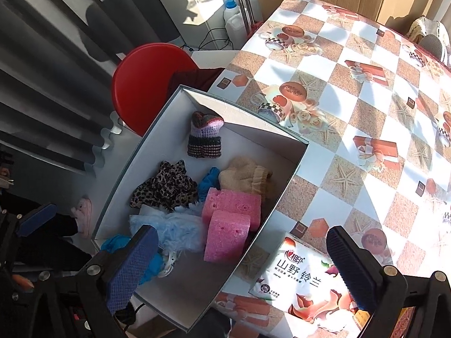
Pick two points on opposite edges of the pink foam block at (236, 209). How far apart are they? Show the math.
Real size ≈ 6.9 cm
Edge pixels: (204, 205), (260, 213)
Apparent size = √((260 - 204)² + (213 - 205)²) = 57 px
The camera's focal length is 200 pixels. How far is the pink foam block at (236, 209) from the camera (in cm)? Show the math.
Depth = focal length × real size / apparent size = 200 × 6.9 / 57 = 24.2 cm
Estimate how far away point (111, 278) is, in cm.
6.2
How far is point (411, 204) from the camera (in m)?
0.264
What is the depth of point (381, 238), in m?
0.265
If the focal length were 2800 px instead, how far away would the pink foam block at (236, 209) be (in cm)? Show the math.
Depth = focal length × real size / apparent size = 2800 × 6.9 / 57 = 338.9 cm
